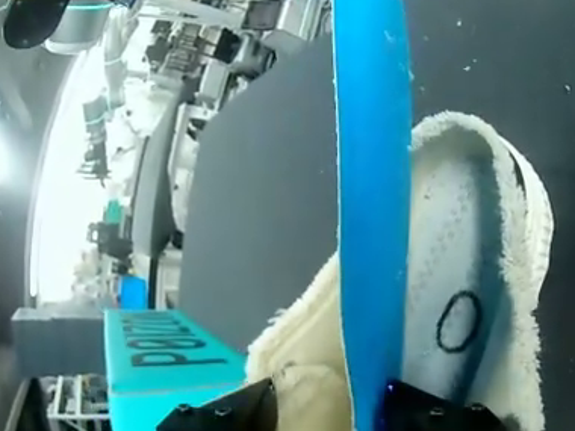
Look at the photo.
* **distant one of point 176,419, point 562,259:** point 562,259
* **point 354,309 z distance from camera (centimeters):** 9.0
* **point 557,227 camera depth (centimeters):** 10.6
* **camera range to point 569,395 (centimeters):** 8.0
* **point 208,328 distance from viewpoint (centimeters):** 44.3
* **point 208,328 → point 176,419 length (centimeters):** 39.2
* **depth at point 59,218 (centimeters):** 407.6
